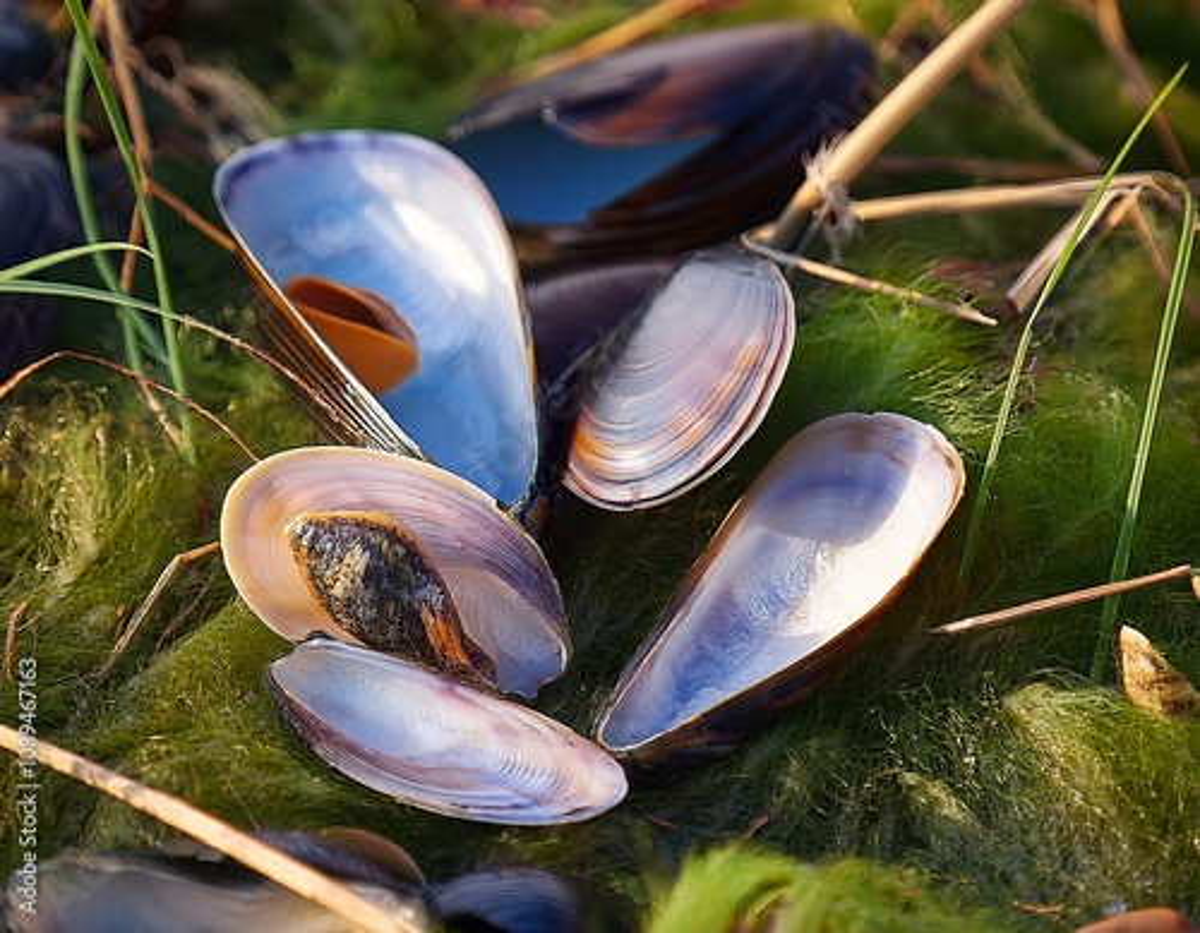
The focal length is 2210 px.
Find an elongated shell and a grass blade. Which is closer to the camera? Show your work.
Elongated shell: at (416, 272), depth ≈ 29.9 cm
Grass blade: at (1030, 327), depth ≈ 26.4 cm
Compare the depths: 26.4 < 29.9
Closer: grass blade
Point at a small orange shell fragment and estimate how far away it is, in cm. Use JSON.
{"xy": [358, 329], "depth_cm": 28.5}
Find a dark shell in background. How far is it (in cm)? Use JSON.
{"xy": [663, 140], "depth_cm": 31.7}
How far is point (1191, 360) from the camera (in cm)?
29.1
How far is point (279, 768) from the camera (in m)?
0.25
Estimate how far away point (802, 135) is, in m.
0.31
